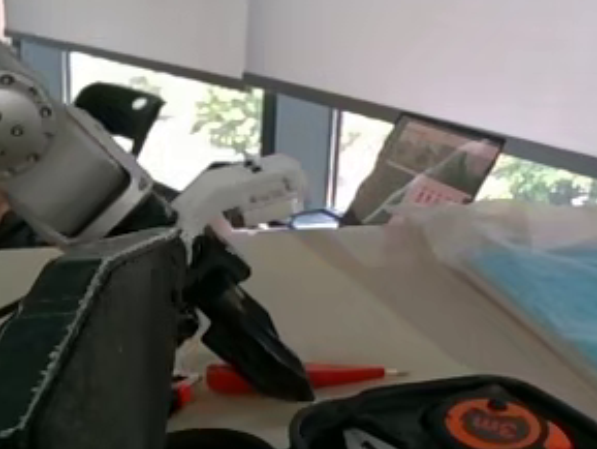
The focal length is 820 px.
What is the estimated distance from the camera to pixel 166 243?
0.328 ft

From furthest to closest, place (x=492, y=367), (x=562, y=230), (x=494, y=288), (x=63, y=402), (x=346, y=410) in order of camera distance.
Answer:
(x=562, y=230), (x=494, y=288), (x=492, y=367), (x=346, y=410), (x=63, y=402)

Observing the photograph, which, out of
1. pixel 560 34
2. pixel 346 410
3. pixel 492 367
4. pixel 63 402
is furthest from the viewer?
pixel 560 34

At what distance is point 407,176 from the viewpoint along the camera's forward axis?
1.158 m

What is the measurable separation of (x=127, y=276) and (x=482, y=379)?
371 millimetres

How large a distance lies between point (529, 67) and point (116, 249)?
1.105 meters

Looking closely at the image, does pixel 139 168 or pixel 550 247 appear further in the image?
pixel 550 247

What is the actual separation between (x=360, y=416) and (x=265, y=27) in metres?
1.304

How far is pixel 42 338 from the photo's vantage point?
0.069m

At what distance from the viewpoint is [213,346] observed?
17.35 inches

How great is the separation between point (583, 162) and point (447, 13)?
342 mm

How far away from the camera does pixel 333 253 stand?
0.701 meters

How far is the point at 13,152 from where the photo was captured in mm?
373

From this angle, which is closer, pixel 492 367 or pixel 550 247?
pixel 492 367

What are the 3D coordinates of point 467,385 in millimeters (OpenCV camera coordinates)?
(90, 85, 422)

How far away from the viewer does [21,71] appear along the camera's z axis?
37.8cm

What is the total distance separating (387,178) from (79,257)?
113.5cm

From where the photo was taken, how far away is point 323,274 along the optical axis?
0.654 metres

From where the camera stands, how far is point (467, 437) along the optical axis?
14.67 inches

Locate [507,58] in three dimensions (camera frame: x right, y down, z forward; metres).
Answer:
(0.300, -0.239, 1.147)

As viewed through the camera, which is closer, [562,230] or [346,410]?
[346,410]

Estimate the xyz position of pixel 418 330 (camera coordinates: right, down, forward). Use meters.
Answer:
(0.083, 0.072, 0.555)

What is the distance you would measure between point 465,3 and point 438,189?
1.030 feet
